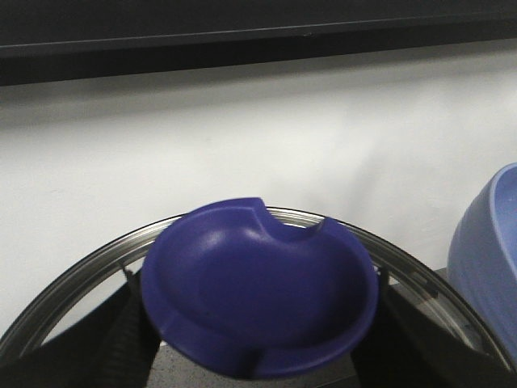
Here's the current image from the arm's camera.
- Is the light blue bowl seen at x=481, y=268 located on the left relative to the gripper in this image?
- no
- Approach-axis distance from fingertips to the light blue bowl, please. Measure in mm.
- 88 mm
